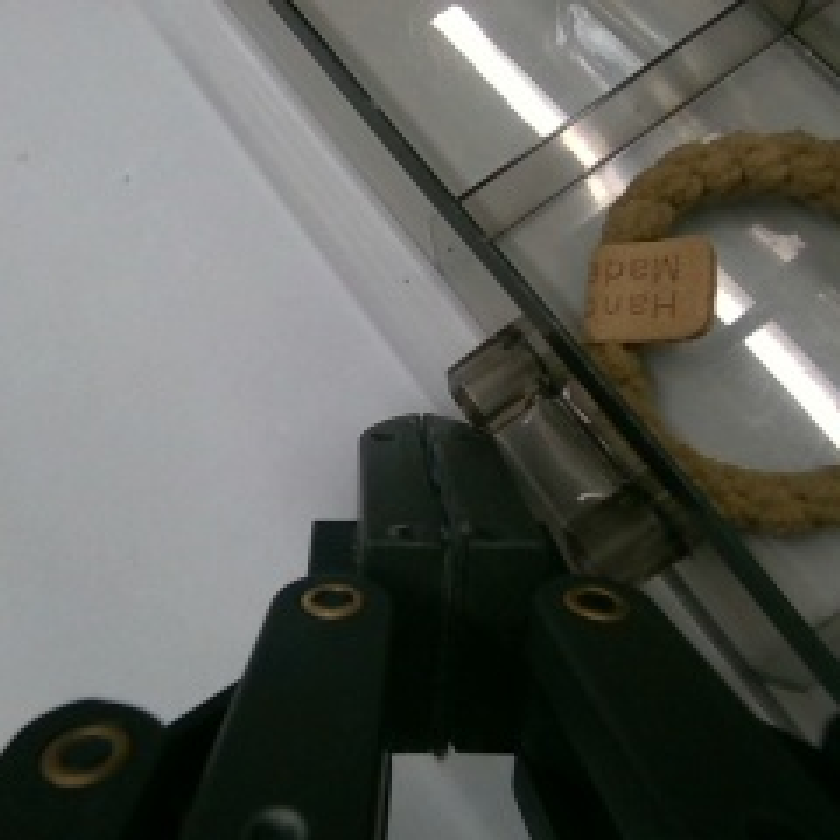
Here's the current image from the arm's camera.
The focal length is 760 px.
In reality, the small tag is 15 mm wide.
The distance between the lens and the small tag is 101 mm.
